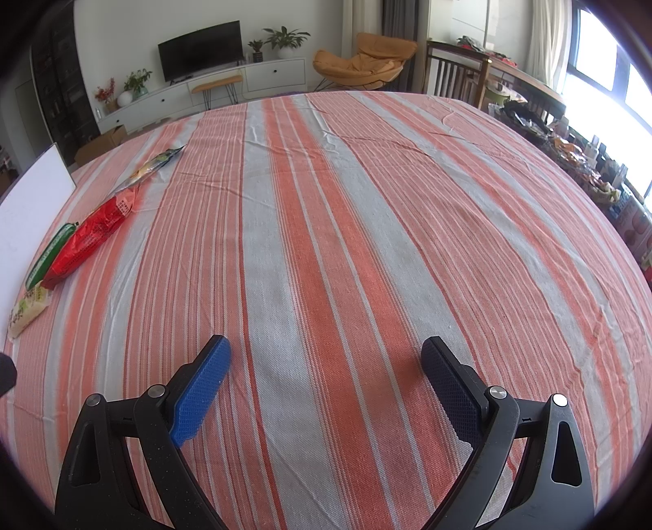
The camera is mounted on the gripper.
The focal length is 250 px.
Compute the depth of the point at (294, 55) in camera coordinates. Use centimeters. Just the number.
181.0
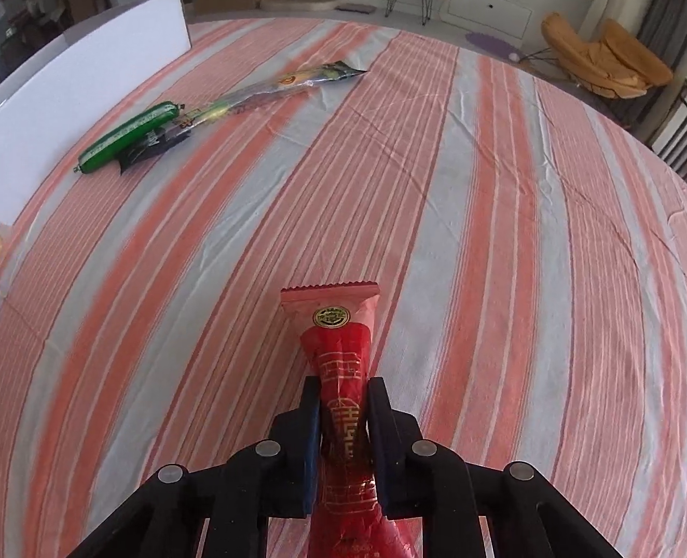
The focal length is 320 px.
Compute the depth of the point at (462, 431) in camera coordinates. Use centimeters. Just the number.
12.6
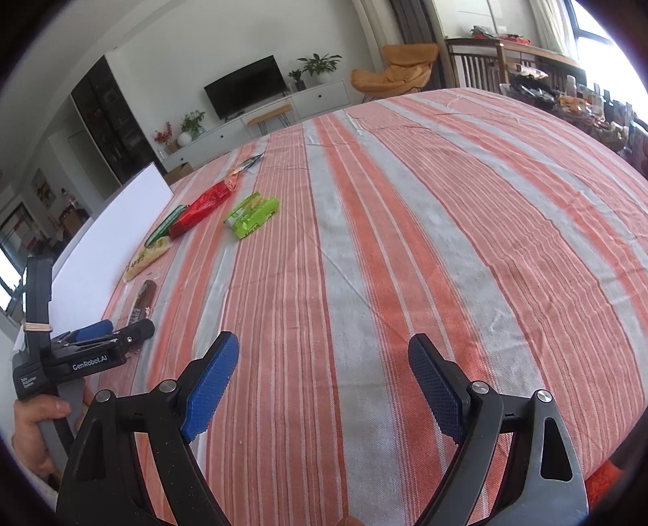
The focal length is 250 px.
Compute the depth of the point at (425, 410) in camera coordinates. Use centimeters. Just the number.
9.6
